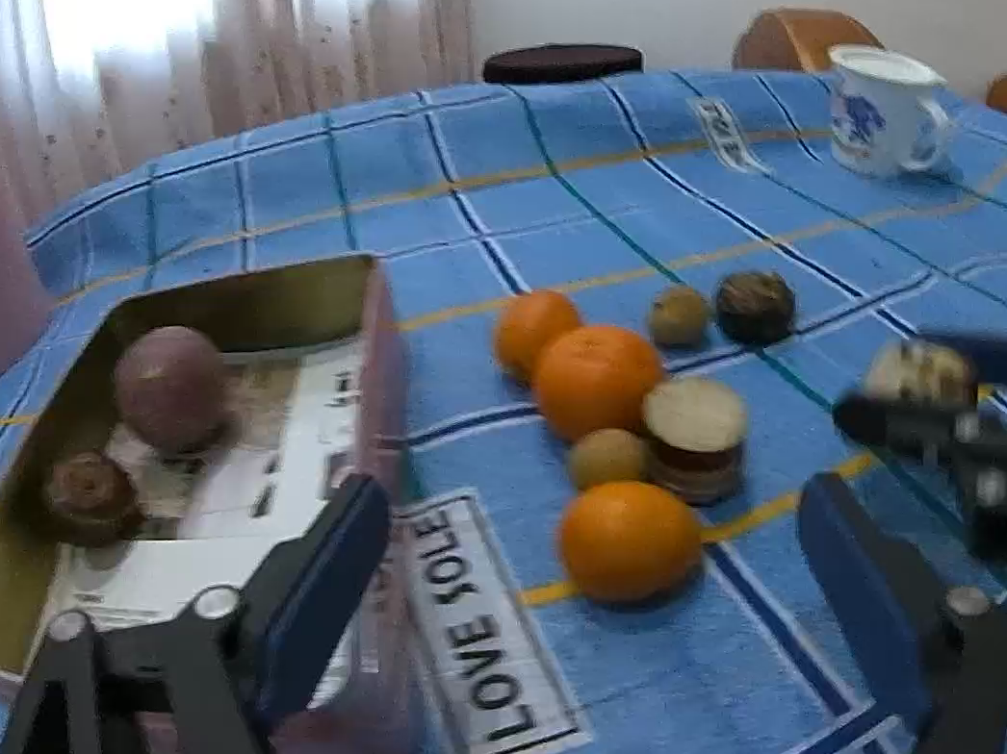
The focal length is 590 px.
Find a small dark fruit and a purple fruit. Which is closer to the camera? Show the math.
Small dark fruit: at (755, 305), depth ≈ 25.7 cm
Purple fruit: at (172, 379), depth ≈ 18.2 cm
Comparison: 18.2 < 25.7
Closer to the camera: purple fruit
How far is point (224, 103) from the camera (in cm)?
115.2
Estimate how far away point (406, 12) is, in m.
1.874
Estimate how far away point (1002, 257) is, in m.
0.328
